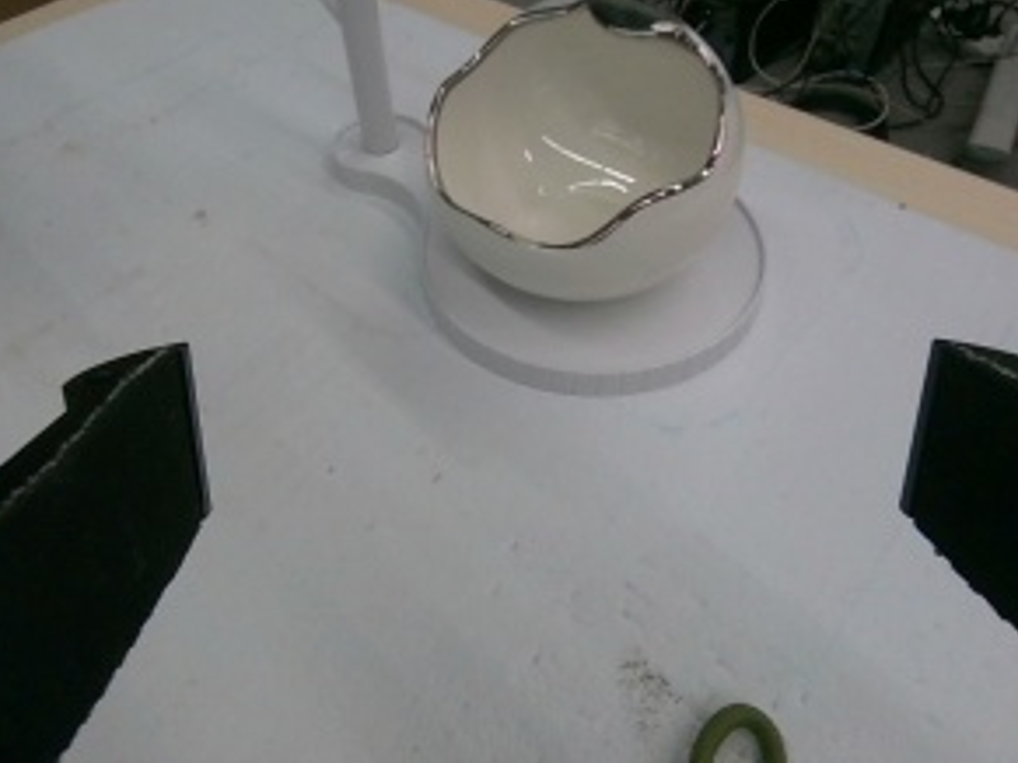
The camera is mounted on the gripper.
Q: Tell me if the glossy white bowl is wider than 300 mm.
(A) No (B) Yes
A: (A)
